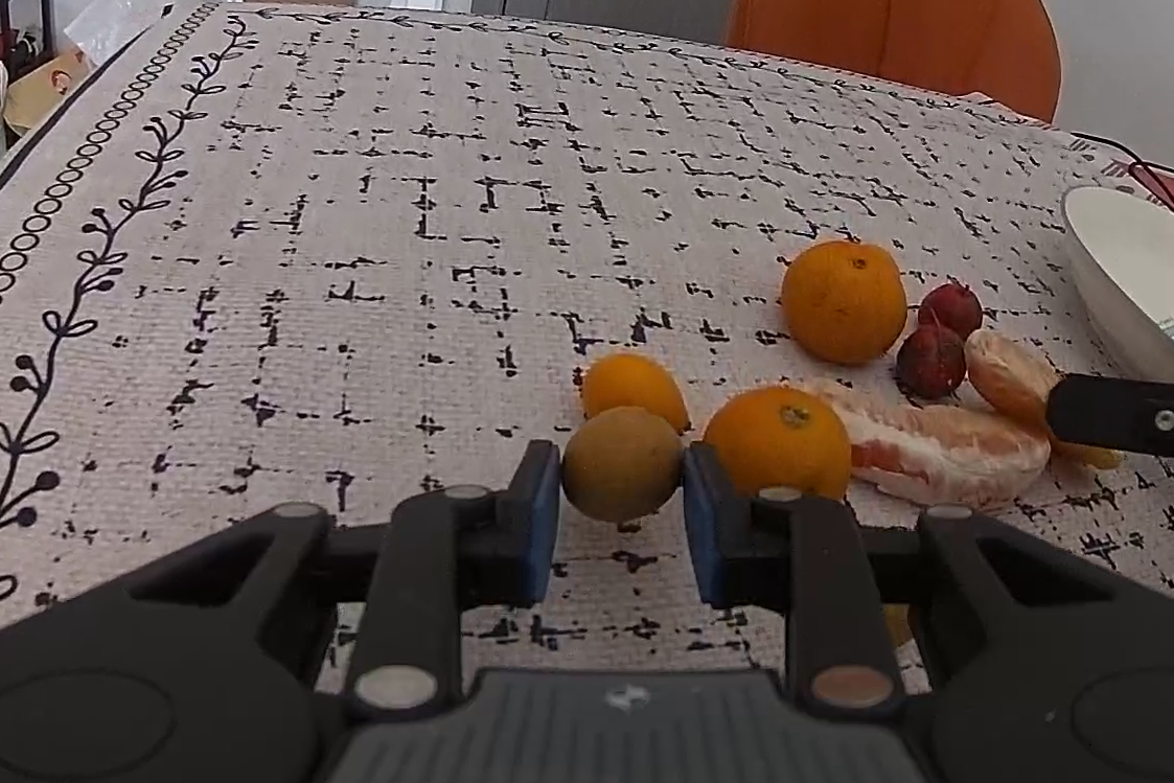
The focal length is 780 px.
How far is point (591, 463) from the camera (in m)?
0.141
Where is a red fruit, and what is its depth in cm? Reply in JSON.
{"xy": [933, 359], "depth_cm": 24.5}
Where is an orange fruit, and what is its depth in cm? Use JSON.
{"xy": [845, 297], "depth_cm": 24.1}
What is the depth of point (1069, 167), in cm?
50.1
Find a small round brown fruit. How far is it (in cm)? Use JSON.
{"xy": [624, 453], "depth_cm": 14.1}
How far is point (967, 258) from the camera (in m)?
0.341
